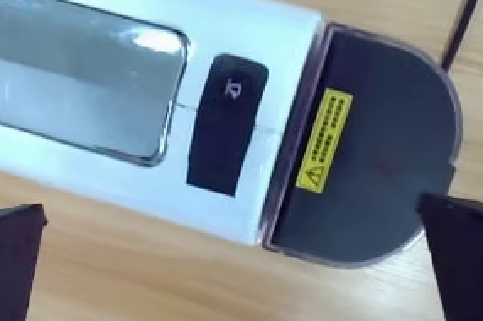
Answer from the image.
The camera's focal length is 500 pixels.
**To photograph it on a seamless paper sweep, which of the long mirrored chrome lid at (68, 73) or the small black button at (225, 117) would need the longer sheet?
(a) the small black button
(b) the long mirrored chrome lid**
(b) the long mirrored chrome lid

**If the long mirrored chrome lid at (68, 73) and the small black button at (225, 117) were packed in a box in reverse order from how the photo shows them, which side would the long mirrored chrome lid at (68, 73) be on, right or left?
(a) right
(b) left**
(a) right

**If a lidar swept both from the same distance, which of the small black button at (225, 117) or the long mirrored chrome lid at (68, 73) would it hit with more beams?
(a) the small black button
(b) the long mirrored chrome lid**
(b) the long mirrored chrome lid

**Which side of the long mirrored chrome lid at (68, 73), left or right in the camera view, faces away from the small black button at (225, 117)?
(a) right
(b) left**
(b) left

